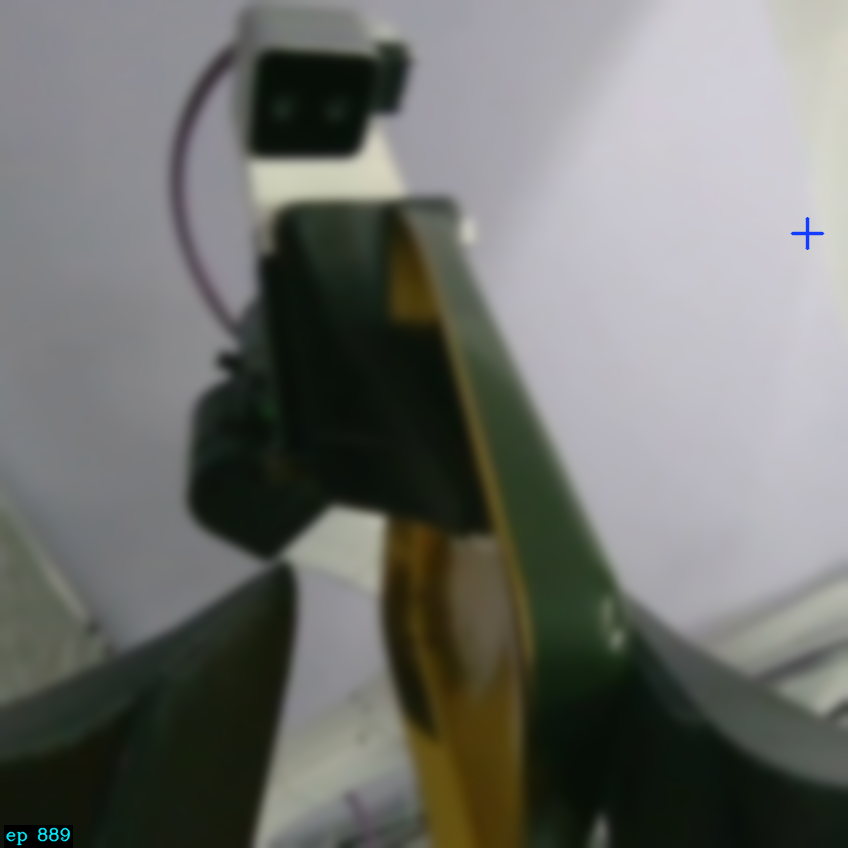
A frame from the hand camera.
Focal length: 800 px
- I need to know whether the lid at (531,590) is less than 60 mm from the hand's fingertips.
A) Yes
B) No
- A
